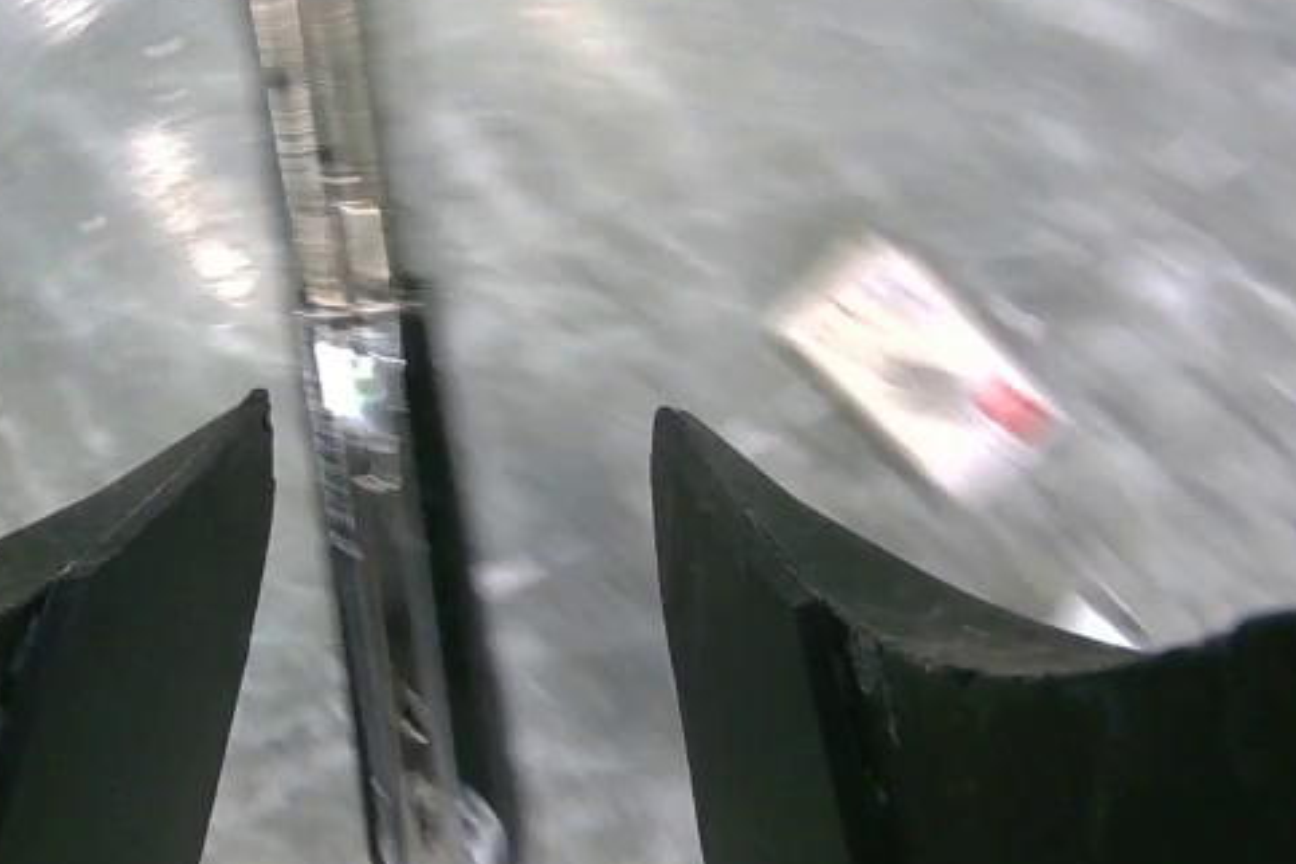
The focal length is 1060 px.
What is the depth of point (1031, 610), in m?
0.251
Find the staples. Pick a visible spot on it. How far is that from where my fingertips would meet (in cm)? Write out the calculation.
Where the fingertips would meet: pixel (456, 429), depth ≈ 14.9 cm
Staples: pixel (913, 368), depth ≈ 23.1 cm
Forward = object depth - fingertip depth = 23.1 - 14.9 = 8.2 cm
Right of the fingertips ≈ 9.7 cm
Down from the fingertips ≈ -0.3 cm
Distance = √(forward² + right² + down²) = √(8.2² + 9.7² + (-0.3)²) = 12.7 cm
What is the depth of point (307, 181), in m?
0.246
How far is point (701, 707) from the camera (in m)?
0.109
